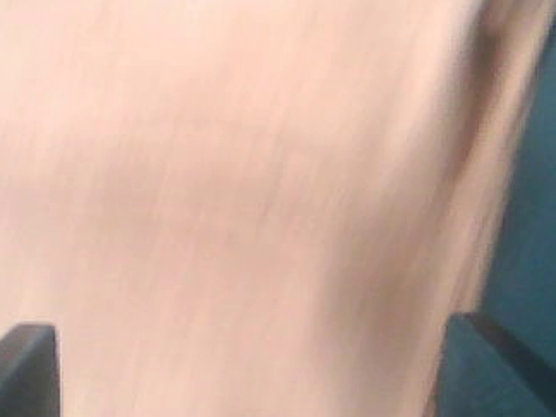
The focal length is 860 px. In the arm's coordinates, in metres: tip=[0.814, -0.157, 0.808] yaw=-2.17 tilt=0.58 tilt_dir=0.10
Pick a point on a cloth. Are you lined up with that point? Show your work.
Cloth: at (163, 86)
Spot straight below the gripper: (353, 330)
Gap right in the picture ≈ -0.046 m
Gap up in the picture ≈ 0.055 m
Picture right, in the arm's axes = (cos(yaw), sin(yaw)) = (cos(-2.17), sin(-2.17)) = (-0.564, -0.826)
Picture up, in the arm's axes = (-sin(yaw), cos(yaw)) = (0.826, -0.564)
Move = gap right × picture right + gap up × picture up = -0.046 × (-0.564, -0.826) + 0.055 × (0.826, -0.564) = (0.071, 0.007) m
Target = tip + move = (0.814, -0.157) + (0.071, 0.007) = (0.885, -0.150) m
Length of the move = √(0.071² + 0.007²) = 0.071 m
Lined up (within 0.02 m)? 0.071 ≥ 0.02, so no
